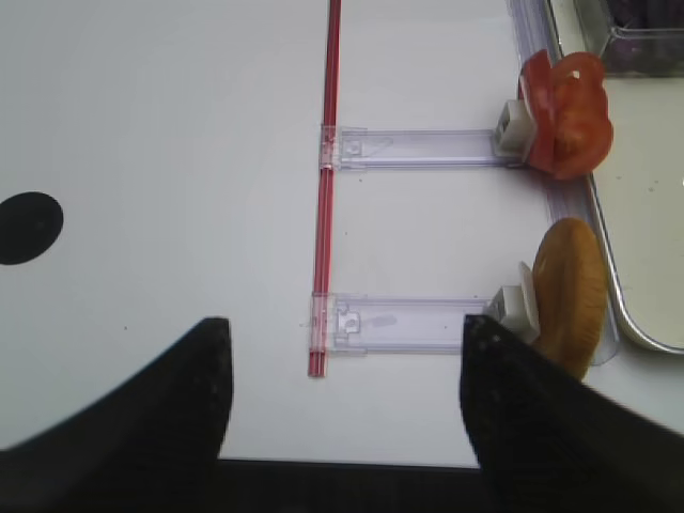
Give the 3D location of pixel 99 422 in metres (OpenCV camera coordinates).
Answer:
(-0.034, 0.027, 0.075)

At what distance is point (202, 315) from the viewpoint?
350mm

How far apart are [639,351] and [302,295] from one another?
215 millimetres

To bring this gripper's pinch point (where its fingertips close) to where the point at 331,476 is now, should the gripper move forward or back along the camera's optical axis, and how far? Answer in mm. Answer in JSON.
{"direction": "forward", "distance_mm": 182}

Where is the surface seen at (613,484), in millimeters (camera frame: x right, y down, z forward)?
(30, 28, 58)

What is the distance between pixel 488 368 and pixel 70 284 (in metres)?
0.34

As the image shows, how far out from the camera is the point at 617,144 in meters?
0.40

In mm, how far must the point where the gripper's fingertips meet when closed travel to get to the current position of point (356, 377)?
216

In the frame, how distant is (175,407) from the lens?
85mm

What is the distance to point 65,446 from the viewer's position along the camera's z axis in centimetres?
6.8

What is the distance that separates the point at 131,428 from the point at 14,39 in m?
0.54

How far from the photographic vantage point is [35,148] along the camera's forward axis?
0.42 metres

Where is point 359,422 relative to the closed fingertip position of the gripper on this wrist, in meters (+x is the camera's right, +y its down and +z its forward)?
(0.009, 0.086, 0.194)

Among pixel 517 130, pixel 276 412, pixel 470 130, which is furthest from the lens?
pixel 470 130

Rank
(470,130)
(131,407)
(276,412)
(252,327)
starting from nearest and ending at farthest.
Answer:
(131,407), (276,412), (252,327), (470,130)

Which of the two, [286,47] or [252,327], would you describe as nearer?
[252,327]

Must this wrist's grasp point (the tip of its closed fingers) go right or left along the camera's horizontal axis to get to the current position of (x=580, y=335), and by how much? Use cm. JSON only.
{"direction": "right", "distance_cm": 11.1}

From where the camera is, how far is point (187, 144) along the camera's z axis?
417 millimetres

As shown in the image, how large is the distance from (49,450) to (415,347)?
0.28 m

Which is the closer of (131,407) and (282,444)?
(131,407)

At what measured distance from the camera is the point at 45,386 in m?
0.33

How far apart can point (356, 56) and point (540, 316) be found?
278 millimetres

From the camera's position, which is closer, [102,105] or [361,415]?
[361,415]

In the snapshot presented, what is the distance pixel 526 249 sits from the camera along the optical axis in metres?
0.36

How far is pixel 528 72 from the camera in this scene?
0.36 meters

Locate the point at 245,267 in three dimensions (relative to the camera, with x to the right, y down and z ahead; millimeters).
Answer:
(-68, 25, 365)

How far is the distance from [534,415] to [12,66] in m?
0.53
